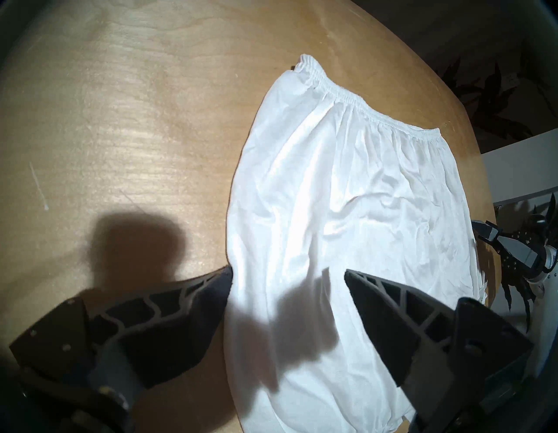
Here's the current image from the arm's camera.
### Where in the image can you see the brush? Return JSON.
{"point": null}

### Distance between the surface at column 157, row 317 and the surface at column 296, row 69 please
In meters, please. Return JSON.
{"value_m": 0.176}

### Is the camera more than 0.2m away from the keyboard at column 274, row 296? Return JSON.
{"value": null}

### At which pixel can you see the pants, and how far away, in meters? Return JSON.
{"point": [347, 211], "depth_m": 0.153}

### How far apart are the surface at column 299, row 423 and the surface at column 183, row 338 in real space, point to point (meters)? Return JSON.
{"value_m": 0.101}

